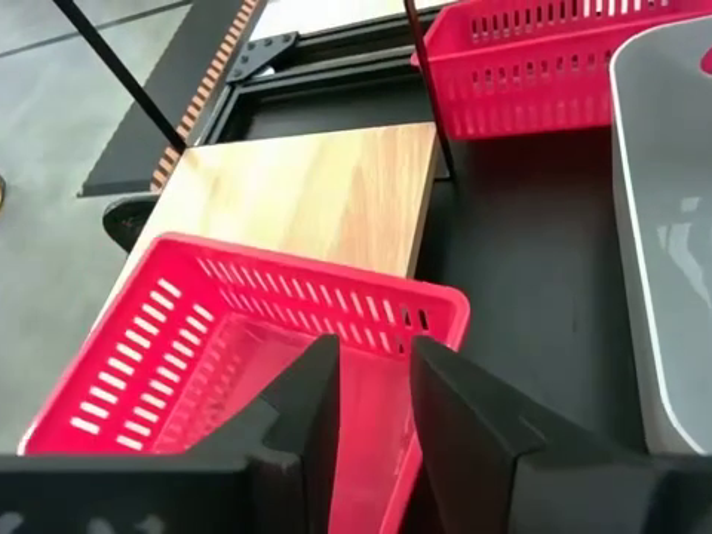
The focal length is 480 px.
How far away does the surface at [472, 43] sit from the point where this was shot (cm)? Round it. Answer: 35 cm
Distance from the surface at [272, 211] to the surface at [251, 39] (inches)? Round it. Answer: 11 in
